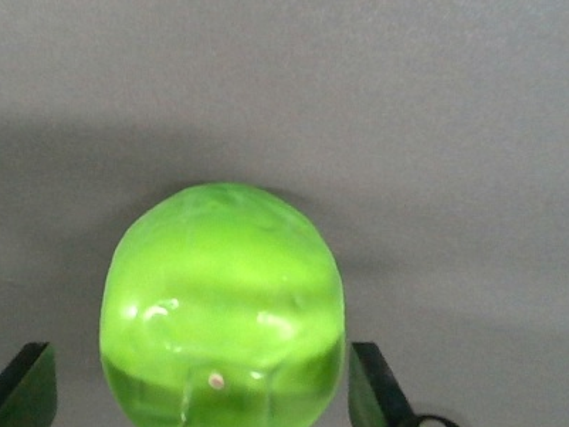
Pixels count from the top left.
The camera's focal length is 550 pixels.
Input: Which is at less depth: pixel (36, 422) or pixel (98, 189)?
Output: Pixel (36, 422).
Input: Let me know the depth of pixel (84, 41).
Output: Roughly 174 millimetres.
Input: How far from the camera would you say pixel (23, 119) is?
Output: Roughly 179 millimetres.
Input: Tell me the distance from the viewpoint to pixel (197, 61).
Output: Roughly 179 millimetres.
Input: Would you say pixel (376, 159) lies more than 420 millimetres from where the camera is? Return a boolean.
Output: False
Input: I want to know how far pixel (98, 189) is from pixel (60, 222).
Output: Roughly 19 millimetres.
Input: distance camera pixel (60, 222)
Output: Roughly 191 millimetres.
